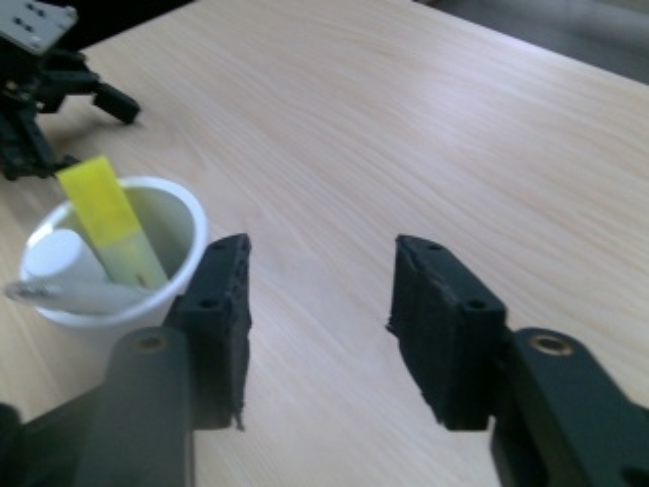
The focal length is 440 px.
- the surface at (349, 386) z-depth (cm): 25
- the cup near (193, 230) z-depth (cm): 21
- camera-to-marker near (106, 218) distance (cm): 20
- the surface at (459, 169) distance from viewpoint (cm): 36
